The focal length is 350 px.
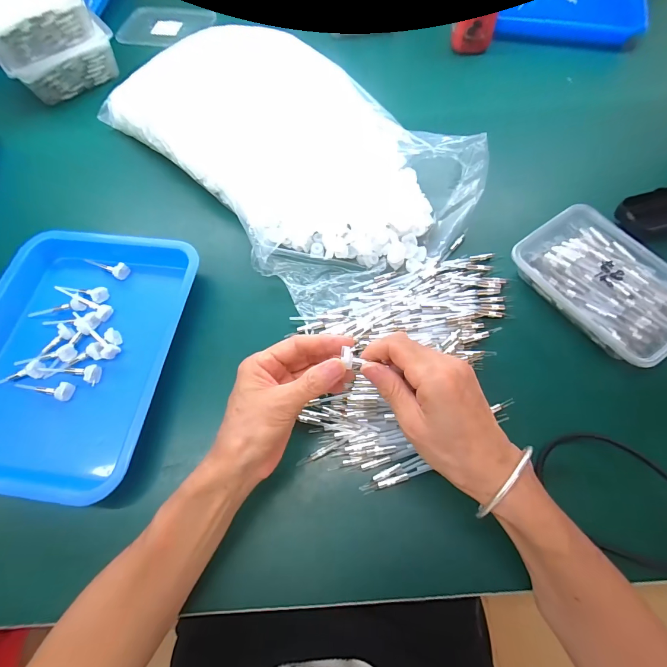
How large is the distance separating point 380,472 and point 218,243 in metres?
0.340

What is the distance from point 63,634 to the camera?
0.239 m

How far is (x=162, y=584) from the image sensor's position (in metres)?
0.253

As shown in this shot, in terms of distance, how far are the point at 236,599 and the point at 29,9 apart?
822 mm

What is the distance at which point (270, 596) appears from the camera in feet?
0.973

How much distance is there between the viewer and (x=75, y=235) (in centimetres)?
41.5

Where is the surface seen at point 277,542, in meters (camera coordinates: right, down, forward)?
(-0.050, 0.186, 0.314)

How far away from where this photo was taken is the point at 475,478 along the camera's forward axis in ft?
0.746

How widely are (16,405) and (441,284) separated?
0.496 metres

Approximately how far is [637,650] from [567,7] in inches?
36.66

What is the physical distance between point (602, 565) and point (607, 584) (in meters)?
0.011

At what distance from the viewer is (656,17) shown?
614mm

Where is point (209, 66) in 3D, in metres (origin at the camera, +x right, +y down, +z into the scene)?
(-0.167, -0.358, 0.474)

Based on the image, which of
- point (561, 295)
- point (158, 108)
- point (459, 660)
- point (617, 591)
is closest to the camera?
point (617, 591)

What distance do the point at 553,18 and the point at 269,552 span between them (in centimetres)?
94.5

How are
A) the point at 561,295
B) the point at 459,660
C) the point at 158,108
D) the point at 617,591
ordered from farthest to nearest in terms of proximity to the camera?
1. the point at 158,108
2. the point at 459,660
3. the point at 561,295
4. the point at 617,591

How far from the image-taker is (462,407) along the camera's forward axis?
0.232 m

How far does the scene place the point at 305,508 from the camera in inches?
12.75

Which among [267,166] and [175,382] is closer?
[175,382]

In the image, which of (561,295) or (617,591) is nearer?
(617,591)

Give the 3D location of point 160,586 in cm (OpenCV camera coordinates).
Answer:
(-12.3, 18.0, 25.2)

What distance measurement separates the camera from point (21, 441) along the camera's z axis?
393 mm

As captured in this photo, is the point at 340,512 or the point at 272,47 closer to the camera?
the point at 340,512
